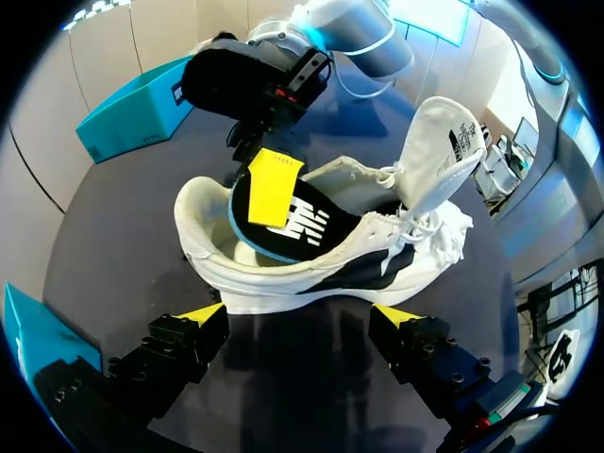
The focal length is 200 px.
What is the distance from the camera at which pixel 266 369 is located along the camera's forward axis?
15.0cm

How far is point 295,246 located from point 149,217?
0.243m

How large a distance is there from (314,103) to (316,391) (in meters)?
0.514

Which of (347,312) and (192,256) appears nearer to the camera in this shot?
(192,256)

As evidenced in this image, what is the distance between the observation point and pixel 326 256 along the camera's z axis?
10.9cm

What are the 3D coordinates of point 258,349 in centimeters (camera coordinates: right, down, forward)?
(-3.9, 11.0, 16.0)

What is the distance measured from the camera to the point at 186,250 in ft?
0.328

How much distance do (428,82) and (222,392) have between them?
2537 mm

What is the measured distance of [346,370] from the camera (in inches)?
5.94

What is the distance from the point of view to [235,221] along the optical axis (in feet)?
0.326

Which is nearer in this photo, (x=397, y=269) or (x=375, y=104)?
(x=397, y=269)

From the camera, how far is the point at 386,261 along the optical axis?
0.439 feet

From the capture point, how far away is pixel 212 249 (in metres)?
0.105

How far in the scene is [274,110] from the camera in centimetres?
11.3

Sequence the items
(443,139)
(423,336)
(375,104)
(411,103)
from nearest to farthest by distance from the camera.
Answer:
(423,336), (443,139), (375,104), (411,103)

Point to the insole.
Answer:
[308, 221]

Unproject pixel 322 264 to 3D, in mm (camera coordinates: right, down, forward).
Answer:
(12, 18, 109)

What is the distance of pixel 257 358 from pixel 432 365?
156mm
